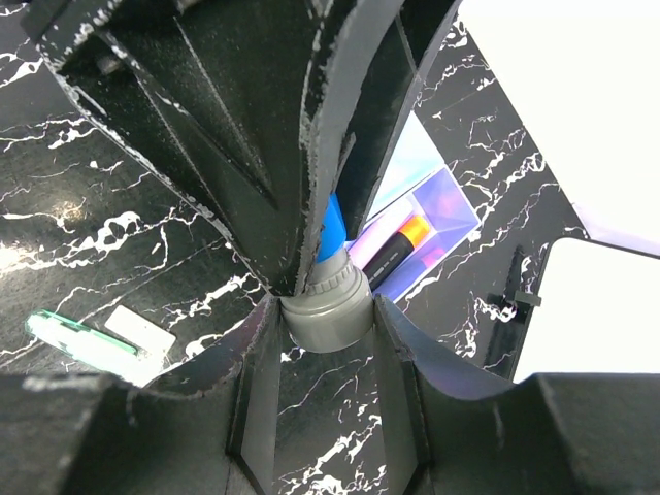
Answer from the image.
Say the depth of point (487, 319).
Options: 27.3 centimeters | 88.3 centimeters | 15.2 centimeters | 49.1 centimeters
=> 49.1 centimeters
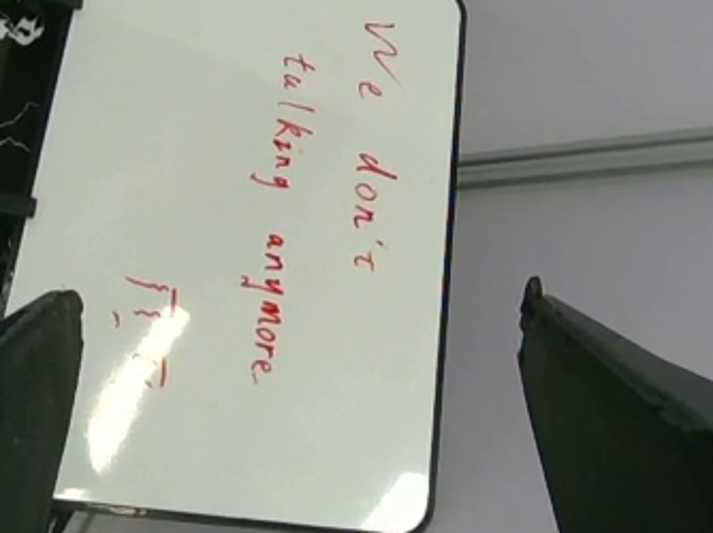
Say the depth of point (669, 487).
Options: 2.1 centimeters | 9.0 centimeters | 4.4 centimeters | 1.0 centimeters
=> 9.0 centimeters
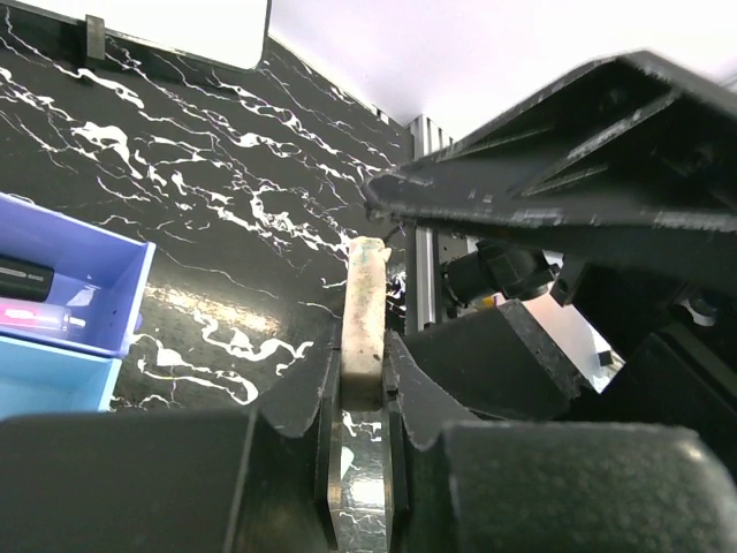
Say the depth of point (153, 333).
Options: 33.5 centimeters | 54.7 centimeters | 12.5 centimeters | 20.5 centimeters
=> 33.5 centimeters
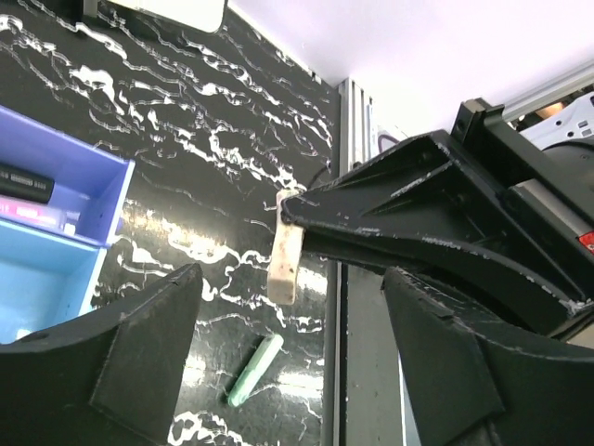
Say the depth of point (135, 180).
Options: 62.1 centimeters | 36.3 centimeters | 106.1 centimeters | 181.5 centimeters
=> 36.3 centimeters
